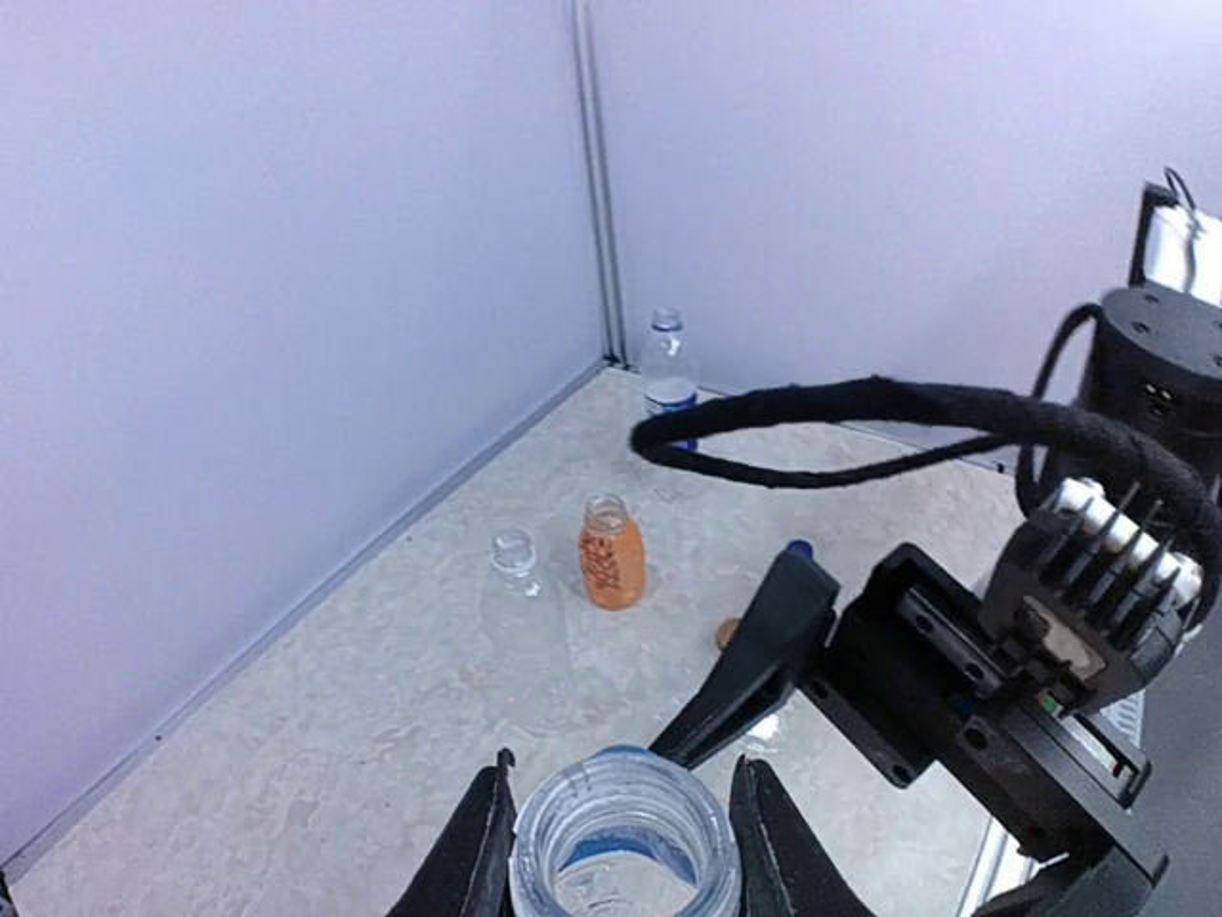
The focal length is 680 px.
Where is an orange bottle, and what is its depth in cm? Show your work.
Location: (613, 545)
Edges: (582, 555), (644, 548)
Size in pixels = √((644 − 582)² + (555 − 548)²) = 62 px
True size ≈ 6.2 cm
Depth = focal length × true size ÷ size in pixels = 680 × 6.2 ÷ 62 = 68.0 cm
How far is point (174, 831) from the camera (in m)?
0.473
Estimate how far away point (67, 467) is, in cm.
46.1
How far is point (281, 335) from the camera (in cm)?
62.7
